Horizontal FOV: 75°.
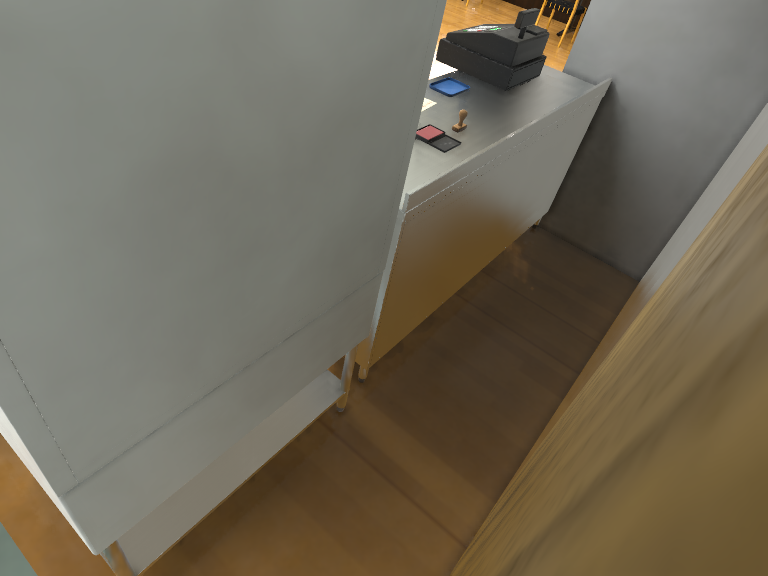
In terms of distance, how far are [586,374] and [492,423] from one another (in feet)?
1.649

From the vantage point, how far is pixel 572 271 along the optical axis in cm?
279.2

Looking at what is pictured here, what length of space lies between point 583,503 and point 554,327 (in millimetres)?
2199

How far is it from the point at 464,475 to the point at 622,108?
193.2 centimetres

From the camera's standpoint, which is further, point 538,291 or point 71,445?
point 538,291

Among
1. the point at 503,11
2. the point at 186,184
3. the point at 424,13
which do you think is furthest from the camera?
the point at 503,11

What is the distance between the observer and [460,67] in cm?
229.1

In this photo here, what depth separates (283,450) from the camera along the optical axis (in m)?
1.740

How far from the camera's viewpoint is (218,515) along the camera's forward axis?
61.03 inches

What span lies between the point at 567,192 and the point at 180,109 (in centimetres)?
260.2

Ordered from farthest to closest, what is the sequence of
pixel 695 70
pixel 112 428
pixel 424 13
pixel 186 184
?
pixel 695 70, pixel 424 13, pixel 112 428, pixel 186 184

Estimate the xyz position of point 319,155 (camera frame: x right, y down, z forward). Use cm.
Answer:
(-11.7, -24.0, 90.1)

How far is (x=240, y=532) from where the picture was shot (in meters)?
1.526

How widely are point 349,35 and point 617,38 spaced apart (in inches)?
82.30

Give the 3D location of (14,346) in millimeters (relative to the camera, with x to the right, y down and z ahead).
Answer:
(-464, 73, 625)

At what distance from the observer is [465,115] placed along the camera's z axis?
180.0cm

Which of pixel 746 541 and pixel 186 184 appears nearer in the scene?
pixel 746 541

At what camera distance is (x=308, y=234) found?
1013 mm

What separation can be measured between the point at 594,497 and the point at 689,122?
2549 millimetres

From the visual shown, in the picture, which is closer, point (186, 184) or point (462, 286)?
point (186, 184)

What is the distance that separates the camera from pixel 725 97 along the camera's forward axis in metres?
2.201

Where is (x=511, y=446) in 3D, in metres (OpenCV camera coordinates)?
(0.489, 0.607, 1.908)

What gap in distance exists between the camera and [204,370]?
3.226ft
